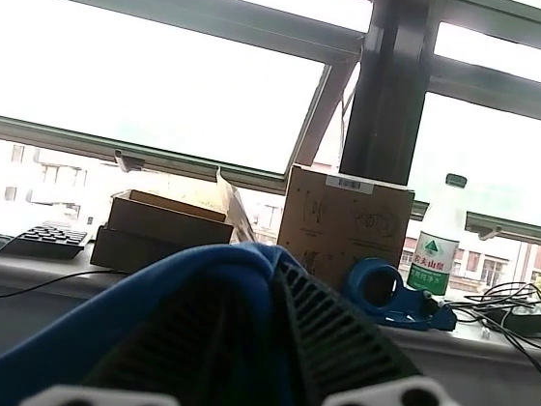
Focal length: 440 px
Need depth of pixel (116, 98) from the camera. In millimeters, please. about 868 mm
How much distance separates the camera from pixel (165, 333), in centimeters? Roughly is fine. about 10 cm
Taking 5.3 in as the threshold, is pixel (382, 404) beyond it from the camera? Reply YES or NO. NO
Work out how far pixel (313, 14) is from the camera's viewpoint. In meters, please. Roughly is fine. about 0.71 m
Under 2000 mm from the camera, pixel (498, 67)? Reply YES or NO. YES
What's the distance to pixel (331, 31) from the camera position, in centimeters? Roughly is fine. about 72 cm
